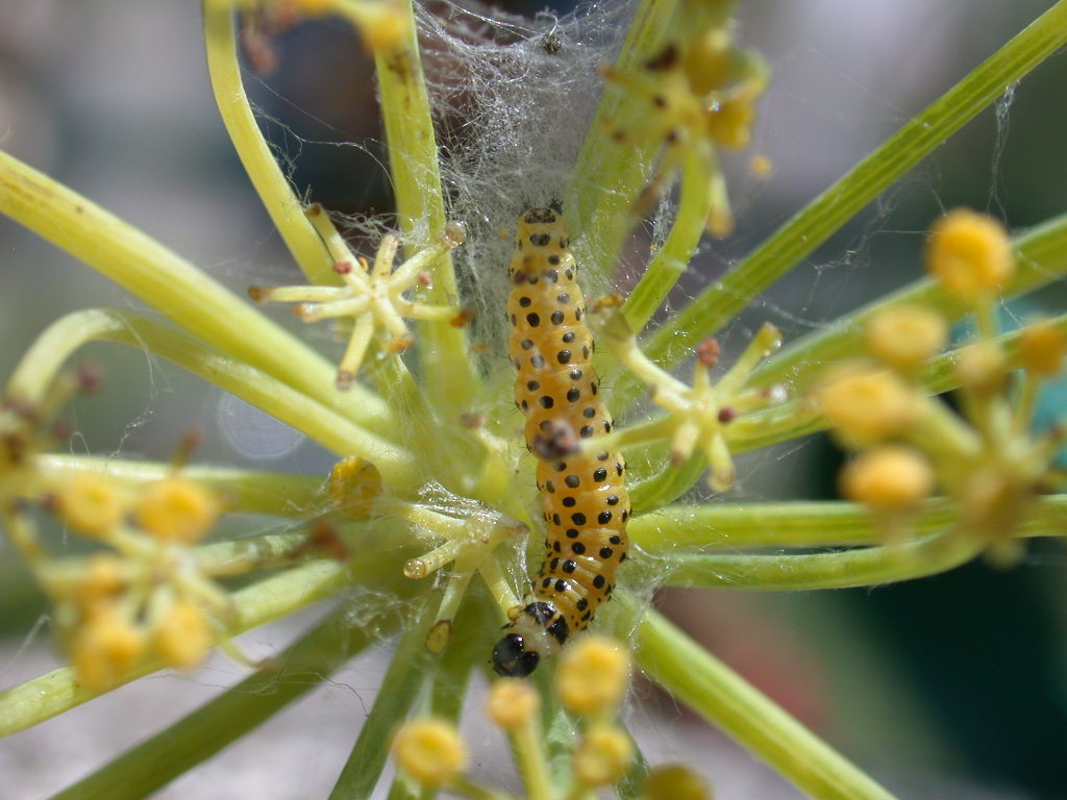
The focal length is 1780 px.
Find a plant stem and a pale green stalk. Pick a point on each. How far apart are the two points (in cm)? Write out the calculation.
Plant stem: pixel (820, 568), depth ≈ 6.1 cm
Pale green stalk: pixel (215, 373), depth ≈ 6.2 cm
Gap across the image ≈ 2.2 cm
Depth gap = 6.2 - 6.1 = 0.1 cm
Distance = √(gap across the image² + depth gap²) = √(2.2² + 0.1²) = 2.2 cm
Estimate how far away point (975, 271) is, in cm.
4.8
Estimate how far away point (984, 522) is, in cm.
4.6
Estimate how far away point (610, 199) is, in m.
0.066
